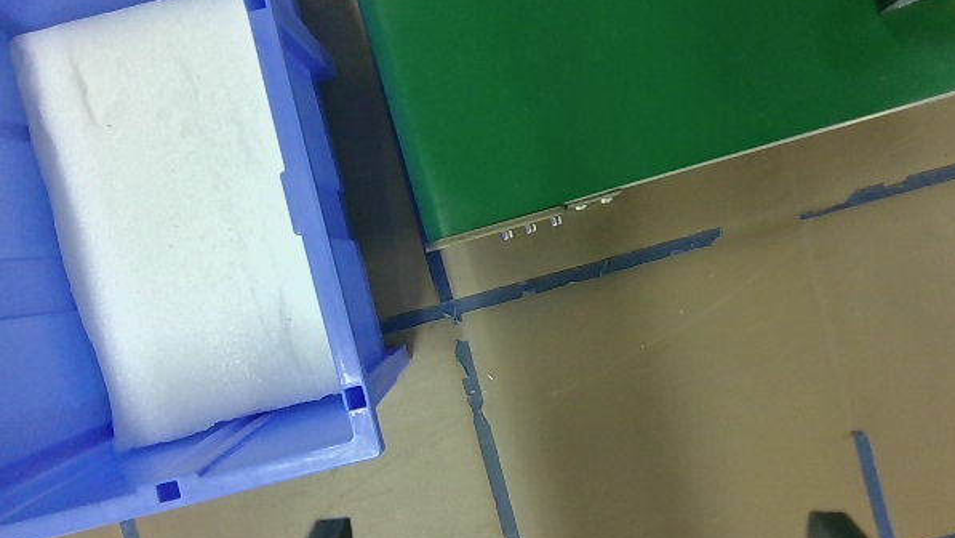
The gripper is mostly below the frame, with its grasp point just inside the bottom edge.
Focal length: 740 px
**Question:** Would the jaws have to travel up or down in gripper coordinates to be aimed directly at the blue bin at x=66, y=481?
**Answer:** Down.

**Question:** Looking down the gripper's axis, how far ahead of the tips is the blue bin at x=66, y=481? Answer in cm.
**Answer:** 23.4 cm.

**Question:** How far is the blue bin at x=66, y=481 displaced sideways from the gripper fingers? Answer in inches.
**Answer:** Left by 10.1 in.

